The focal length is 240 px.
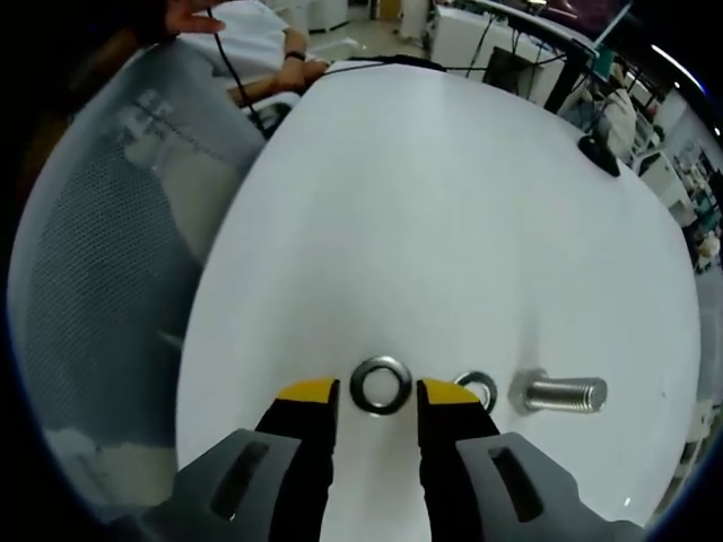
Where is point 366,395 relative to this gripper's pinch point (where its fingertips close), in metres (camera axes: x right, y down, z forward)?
(-0.006, 0.007, 0.000)

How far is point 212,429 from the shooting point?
0.365 feet

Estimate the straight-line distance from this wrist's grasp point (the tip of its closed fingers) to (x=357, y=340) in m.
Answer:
0.029

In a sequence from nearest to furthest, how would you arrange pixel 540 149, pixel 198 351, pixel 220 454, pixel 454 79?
1. pixel 220 454
2. pixel 198 351
3. pixel 540 149
4. pixel 454 79

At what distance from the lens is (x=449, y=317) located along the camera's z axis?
0.466ft

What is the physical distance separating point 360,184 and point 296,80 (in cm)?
53.4

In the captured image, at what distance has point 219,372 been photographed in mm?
126

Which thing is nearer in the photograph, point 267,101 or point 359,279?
point 359,279

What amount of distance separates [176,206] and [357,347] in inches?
7.16

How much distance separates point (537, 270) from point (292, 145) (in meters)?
0.239

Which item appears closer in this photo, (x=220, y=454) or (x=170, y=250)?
(x=220, y=454)

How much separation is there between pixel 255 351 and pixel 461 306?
0.436 ft

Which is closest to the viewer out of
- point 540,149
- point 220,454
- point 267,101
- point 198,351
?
point 220,454

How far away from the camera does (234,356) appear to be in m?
0.130

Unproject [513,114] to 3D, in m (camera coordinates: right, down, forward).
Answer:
(0.202, -0.228, 0.235)

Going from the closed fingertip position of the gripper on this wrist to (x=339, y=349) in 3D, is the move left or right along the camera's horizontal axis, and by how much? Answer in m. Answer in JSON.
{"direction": "left", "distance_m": 0.022}

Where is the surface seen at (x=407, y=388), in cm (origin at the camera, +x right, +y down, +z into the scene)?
(2.1, 6.5, 12.7)

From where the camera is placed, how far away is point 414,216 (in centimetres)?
16.6

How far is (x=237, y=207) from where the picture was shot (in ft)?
0.555

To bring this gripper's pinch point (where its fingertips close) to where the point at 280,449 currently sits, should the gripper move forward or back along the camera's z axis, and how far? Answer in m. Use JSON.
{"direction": "back", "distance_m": 0.070}

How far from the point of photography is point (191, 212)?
0.158 meters

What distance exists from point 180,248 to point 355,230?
14.9 cm

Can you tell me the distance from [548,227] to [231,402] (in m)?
0.284

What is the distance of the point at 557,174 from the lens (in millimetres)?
197

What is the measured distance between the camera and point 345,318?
0.141m

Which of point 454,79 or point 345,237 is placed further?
point 454,79

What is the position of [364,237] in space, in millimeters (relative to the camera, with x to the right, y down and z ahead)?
(-4, -26, 160)
